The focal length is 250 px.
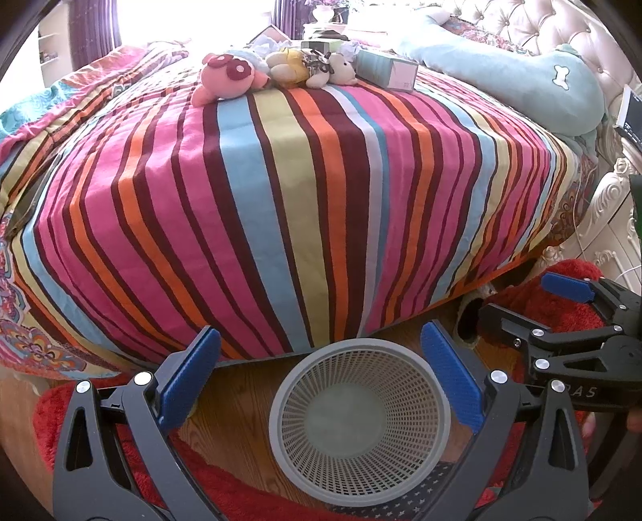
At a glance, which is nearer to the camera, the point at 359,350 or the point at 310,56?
the point at 310,56

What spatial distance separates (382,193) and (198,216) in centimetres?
16.2

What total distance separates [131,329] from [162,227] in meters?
0.16

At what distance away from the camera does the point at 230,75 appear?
17.1cm

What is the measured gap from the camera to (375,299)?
33.8 centimetres

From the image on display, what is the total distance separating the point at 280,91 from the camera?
0.21m

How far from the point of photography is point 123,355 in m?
0.26

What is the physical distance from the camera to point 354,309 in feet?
1.09

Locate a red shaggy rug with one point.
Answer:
(549, 307)

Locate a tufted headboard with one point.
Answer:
[562, 28]

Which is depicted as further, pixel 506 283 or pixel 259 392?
pixel 506 283

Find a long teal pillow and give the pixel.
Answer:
(521, 76)

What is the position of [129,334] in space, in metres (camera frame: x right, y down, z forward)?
(-0.239, 0.090, 0.229)

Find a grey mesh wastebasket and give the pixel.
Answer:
[358, 427]

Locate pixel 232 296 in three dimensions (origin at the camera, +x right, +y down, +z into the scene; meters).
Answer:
(-0.092, 0.036, 0.244)

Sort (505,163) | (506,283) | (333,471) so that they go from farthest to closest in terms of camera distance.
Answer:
(506,283) > (333,471) > (505,163)

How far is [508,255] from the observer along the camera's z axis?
43.3cm

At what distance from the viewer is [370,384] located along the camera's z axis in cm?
46.5

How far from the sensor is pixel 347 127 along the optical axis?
0.19 metres

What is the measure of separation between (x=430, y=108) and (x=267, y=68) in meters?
0.19

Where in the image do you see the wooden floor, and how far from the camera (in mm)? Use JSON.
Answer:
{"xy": [240, 393], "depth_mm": 467}

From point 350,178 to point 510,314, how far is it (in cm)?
15.8
